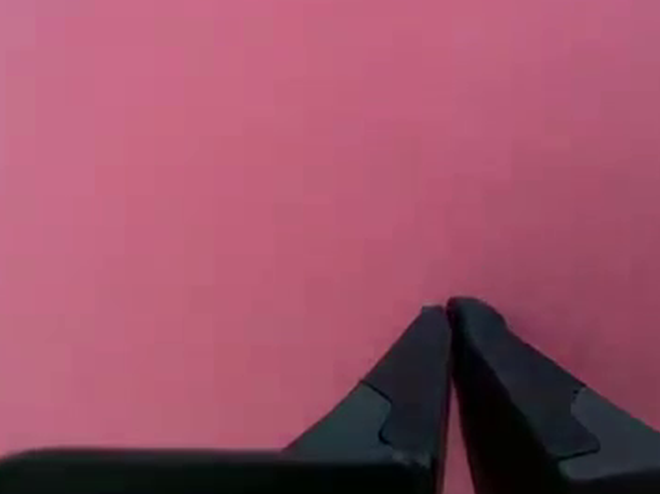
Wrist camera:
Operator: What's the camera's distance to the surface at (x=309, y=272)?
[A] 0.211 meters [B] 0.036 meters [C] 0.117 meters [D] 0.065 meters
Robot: [C]
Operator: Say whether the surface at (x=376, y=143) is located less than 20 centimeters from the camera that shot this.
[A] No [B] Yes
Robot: [B]
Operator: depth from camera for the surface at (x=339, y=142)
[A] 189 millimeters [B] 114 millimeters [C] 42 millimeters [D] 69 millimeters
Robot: [B]
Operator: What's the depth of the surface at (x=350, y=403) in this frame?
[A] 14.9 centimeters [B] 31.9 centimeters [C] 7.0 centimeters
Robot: [C]
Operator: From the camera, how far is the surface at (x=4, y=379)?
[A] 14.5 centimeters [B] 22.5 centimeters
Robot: [A]
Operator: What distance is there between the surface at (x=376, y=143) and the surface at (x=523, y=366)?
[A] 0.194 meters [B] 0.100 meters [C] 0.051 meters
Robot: [C]
